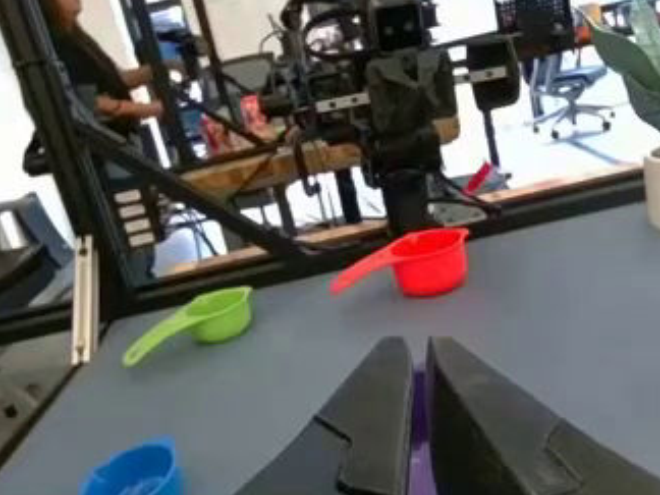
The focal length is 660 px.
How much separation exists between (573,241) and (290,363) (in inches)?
11.62

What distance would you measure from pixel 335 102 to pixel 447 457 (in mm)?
527

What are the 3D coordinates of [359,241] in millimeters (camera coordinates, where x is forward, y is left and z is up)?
(768, -35, 7)

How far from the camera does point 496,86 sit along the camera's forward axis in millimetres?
589

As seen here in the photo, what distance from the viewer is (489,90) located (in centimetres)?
59.2

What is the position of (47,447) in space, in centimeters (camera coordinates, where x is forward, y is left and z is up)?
(48.0, 20.1, -14.3)

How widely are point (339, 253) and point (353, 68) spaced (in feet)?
0.75

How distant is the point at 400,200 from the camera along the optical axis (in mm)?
708

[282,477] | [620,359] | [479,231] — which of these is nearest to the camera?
[282,477]

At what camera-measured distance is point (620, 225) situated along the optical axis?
0.62 m

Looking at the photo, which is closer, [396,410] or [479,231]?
[396,410]

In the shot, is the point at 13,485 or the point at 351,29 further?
the point at 351,29

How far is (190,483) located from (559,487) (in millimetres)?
370

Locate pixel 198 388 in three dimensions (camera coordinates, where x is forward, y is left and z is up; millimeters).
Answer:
(504, 99, -106)

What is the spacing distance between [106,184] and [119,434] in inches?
15.61

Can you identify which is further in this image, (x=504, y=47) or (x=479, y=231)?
(x=479, y=231)

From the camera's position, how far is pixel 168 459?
1.336ft

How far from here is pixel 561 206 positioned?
2.307 ft

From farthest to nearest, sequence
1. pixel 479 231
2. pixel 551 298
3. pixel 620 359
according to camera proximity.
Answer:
1. pixel 479 231
2. pixel 551 298
3. pixel 620 359

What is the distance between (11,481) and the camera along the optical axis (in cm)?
44.9

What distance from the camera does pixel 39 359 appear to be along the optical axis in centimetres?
77.3

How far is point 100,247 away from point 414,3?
17.67 inches

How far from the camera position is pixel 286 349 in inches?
21.10
